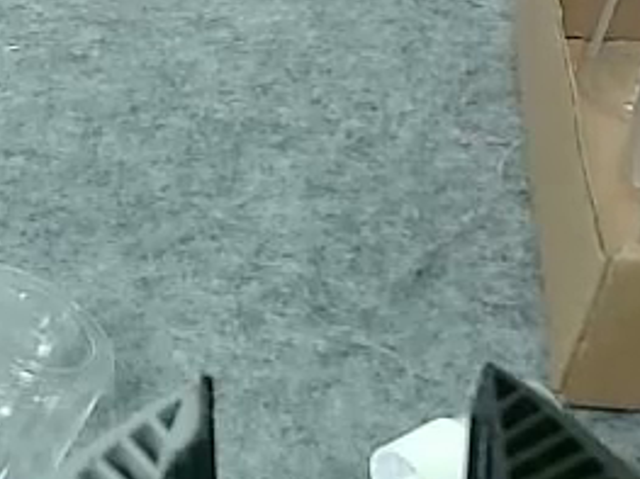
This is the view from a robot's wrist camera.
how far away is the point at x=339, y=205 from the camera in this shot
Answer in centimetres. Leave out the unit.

31.6

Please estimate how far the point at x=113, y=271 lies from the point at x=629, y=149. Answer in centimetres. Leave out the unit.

15.3

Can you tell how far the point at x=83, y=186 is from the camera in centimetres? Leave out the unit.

31.8

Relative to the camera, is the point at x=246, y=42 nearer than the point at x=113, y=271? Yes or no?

No.

